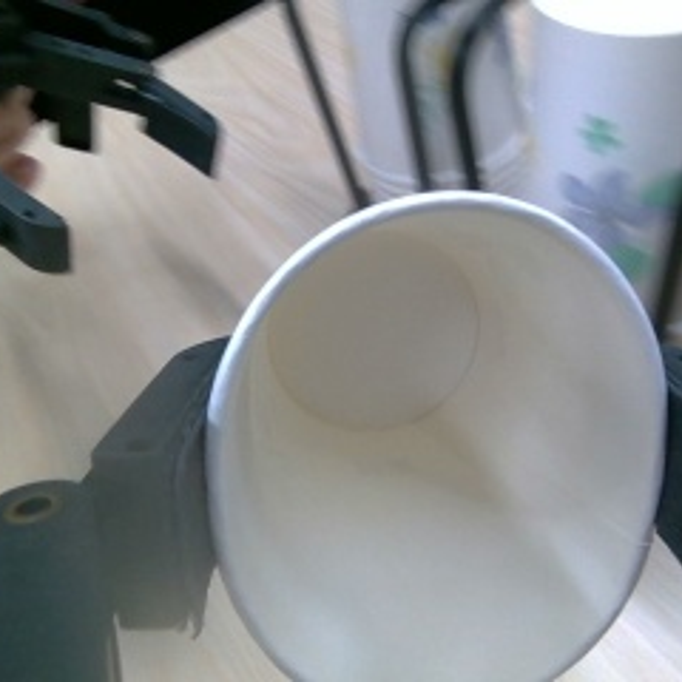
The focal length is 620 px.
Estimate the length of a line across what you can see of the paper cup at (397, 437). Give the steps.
Real size ≈ 6.1 cm
Opposite edges: (208, 437), (660, 437)
Apparent size = 660 - 208 = 452 px
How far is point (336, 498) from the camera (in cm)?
11.3
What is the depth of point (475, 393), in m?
0.139
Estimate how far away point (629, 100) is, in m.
0.124
